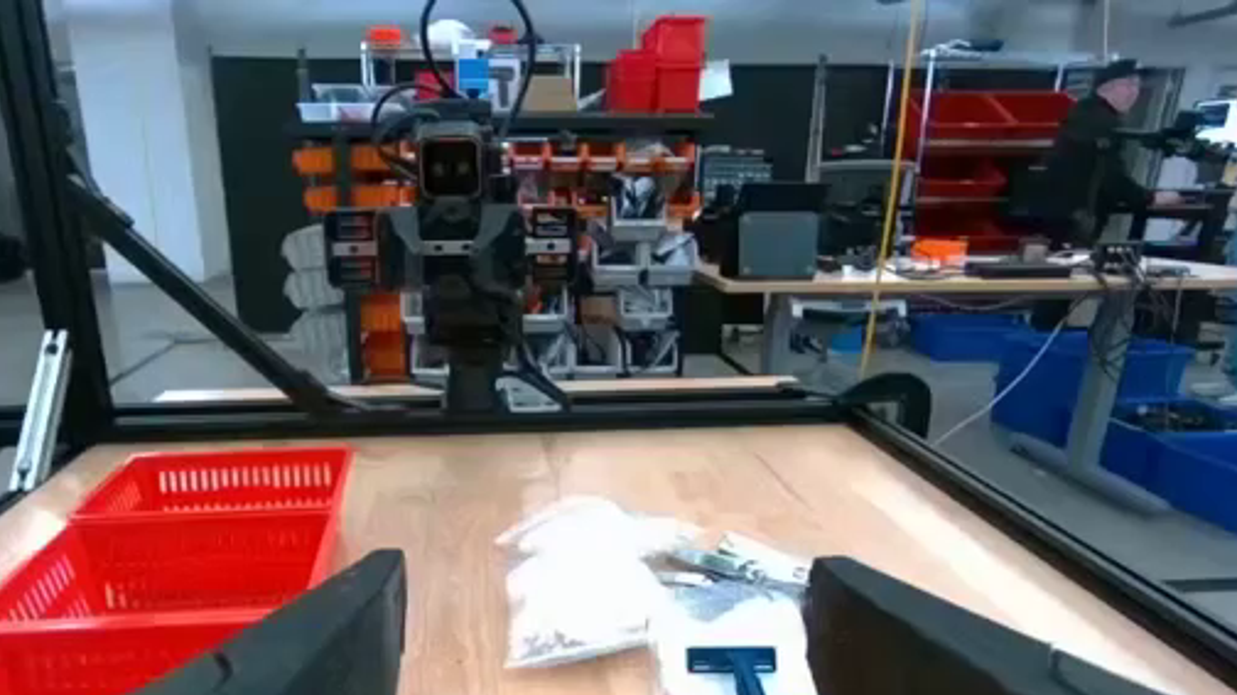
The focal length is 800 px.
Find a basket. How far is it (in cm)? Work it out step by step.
Pixel: (258, 480)
Edges: (100, 488), (345, 476)
Size in pixels = sqrt((345 - 100)^2 + (488 - 476)^2) = 245 px
Physical size: about 15.2 cm
Distance from the camera = focal length * physical size / size in pixels = 800 * 15.2 / 245 = 49.6 cm
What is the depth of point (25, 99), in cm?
62.8
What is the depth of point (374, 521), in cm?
57.3
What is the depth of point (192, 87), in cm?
465.2
